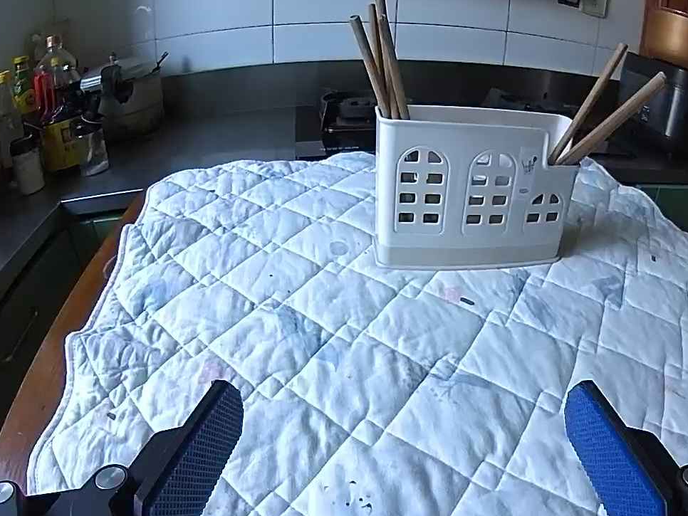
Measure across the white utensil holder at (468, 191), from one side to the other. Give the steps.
Real size ≈ 15.6 cm
Edges: (476, 267), (477, 107)
Size in pixels = sqrt((477 - 476)^2 + (267 - 107)^2) = 160 px
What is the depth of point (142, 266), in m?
0.402
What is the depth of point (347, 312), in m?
0.357
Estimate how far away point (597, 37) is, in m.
1.173
